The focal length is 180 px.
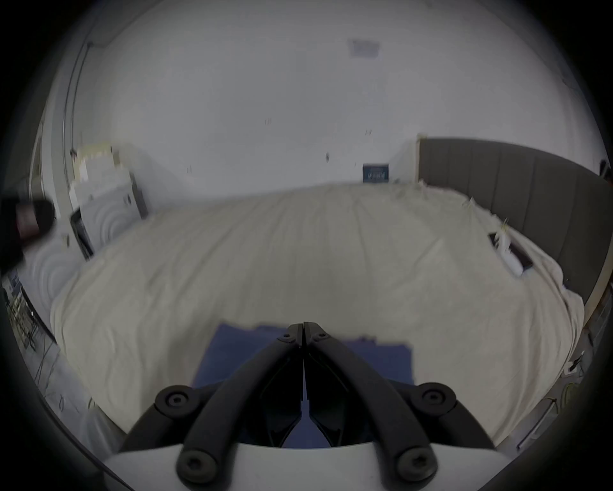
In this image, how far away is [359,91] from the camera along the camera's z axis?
81.1cm

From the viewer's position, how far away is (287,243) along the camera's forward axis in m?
0.442

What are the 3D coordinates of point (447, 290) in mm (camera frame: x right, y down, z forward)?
(241, 76, 246)

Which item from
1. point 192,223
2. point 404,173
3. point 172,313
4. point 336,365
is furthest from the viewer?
point 404,173

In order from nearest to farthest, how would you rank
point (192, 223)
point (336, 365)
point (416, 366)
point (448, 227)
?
point (336, 365) < point (416, 366) < point (448, 227) < point (192, 223)

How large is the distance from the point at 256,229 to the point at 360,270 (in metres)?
0.338

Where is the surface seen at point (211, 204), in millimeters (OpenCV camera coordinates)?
(-564, -248, 969)

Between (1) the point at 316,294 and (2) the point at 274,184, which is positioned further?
(2) the point at 274,184

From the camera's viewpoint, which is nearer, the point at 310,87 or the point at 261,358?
the point at 261,358

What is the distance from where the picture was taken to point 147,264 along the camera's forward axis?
1.339ft

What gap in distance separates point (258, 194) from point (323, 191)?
500 mm

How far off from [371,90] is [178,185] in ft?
4.947

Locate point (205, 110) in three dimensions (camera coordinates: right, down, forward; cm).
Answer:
(-68.4, -91.3, 87.0)

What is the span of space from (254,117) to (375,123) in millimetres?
754

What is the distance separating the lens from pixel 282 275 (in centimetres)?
33.6

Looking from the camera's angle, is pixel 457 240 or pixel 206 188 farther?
pixel 206 188

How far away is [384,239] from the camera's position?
40.7 cm

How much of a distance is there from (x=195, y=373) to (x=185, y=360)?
2.8cm

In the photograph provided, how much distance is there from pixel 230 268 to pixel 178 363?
0.223 m

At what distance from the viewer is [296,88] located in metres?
0.824

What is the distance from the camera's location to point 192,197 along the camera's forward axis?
1.175 m

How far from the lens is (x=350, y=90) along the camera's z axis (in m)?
0.814

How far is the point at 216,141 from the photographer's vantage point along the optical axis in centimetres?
98.8
